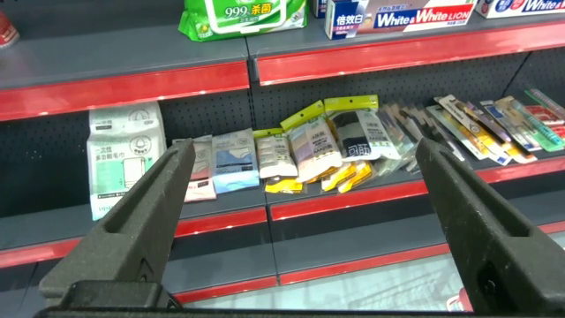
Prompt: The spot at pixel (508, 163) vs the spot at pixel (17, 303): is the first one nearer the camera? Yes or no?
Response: yes

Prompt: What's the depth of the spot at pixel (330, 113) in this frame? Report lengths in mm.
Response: 844

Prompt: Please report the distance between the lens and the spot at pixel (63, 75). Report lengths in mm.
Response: 416

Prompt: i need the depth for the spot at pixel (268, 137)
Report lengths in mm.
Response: 867

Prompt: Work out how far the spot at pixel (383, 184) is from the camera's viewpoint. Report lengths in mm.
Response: 770

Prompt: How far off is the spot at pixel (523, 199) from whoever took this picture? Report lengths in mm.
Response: 1212

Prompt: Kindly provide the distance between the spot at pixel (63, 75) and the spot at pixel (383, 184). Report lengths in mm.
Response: 701

